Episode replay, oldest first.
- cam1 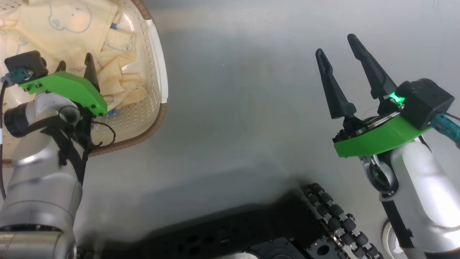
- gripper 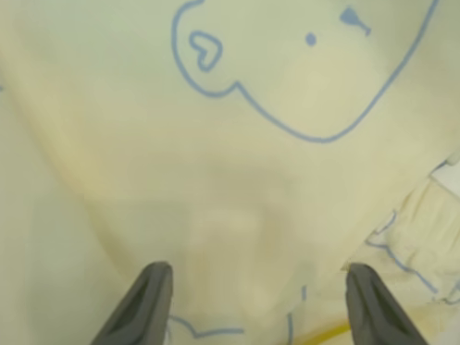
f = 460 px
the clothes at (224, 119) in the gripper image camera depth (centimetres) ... 13
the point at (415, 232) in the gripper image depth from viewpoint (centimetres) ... 15
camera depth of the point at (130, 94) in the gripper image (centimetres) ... 13
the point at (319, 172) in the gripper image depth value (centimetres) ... 14
